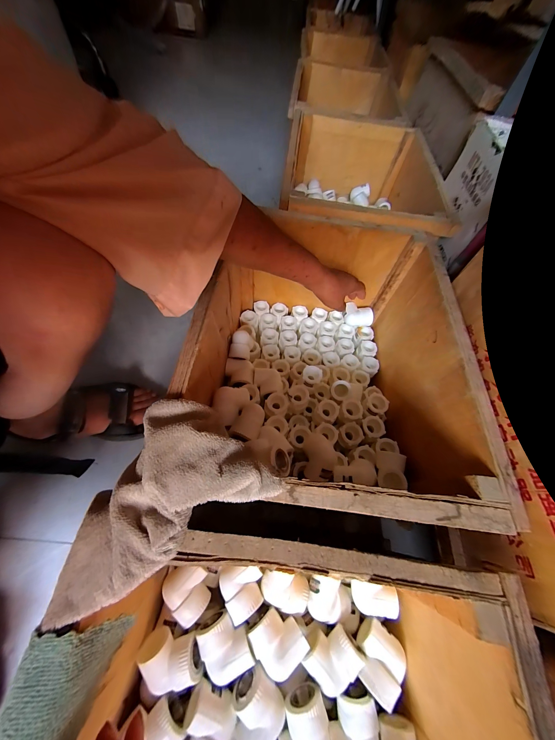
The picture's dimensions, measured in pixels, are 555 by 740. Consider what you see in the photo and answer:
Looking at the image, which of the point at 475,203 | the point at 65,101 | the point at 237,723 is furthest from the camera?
the point at 475,203

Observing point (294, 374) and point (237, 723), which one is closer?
point (237, 723)

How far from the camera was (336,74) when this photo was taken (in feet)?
2.74

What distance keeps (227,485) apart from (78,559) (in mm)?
114

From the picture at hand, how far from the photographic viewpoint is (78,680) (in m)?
0.16

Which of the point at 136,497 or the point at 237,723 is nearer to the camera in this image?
the point at 136,497

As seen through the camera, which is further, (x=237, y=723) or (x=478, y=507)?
(x=237, y=723)

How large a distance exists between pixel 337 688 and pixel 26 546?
463 millimetres

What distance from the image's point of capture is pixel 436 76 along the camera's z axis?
60.8cm

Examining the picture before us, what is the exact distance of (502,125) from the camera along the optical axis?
0.42m

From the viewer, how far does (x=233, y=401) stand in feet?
1.19

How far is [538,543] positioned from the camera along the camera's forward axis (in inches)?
8.92

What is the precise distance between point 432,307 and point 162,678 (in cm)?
55.6

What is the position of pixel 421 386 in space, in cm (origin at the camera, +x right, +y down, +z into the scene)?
(21.6, 2.5, 37.4)

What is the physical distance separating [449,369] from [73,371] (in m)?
0.40

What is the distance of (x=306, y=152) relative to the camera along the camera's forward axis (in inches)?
26.39

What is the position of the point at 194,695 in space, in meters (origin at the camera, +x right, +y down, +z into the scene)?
(-0.088, 0.343, 0.264)

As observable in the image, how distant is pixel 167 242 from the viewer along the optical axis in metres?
0.19

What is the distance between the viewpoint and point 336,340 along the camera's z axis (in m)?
0.57

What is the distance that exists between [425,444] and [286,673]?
0.31 metres

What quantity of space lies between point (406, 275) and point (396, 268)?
2.3cm

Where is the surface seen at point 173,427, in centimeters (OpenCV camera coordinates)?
(-9.0, 5.0, 21.7)

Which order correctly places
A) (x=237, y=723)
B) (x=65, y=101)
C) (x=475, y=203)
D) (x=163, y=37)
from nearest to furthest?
(x=65, y=101)
(x=237, y=723)
(x=475, y=203)
(x=163, y=37)
